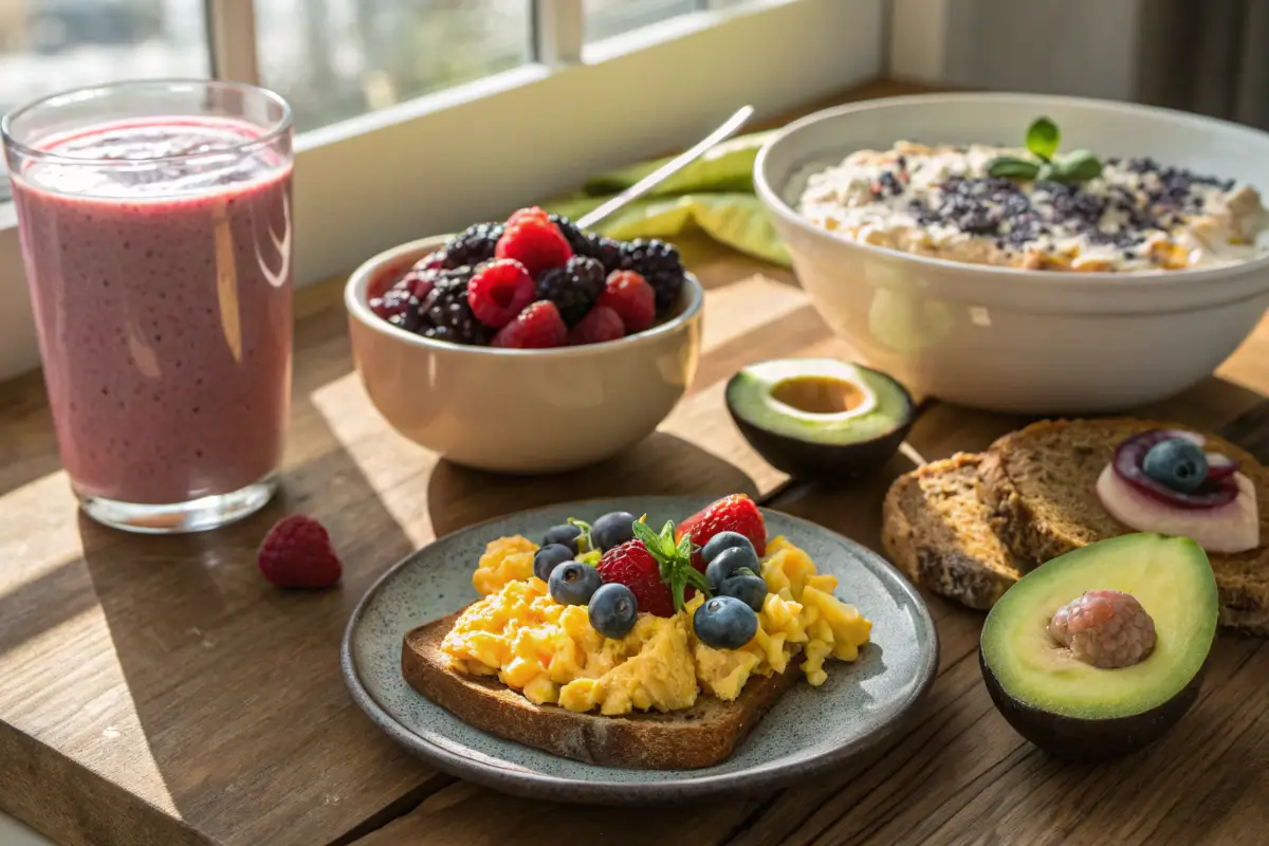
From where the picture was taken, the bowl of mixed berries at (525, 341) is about 96.1 centimetres away.
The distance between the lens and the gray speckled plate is 80.1 centimetres.
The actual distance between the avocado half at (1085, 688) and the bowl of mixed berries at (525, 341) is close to 27.9 centimetres.
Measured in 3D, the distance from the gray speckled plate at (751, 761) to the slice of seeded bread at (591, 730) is 5.5 centimetres.
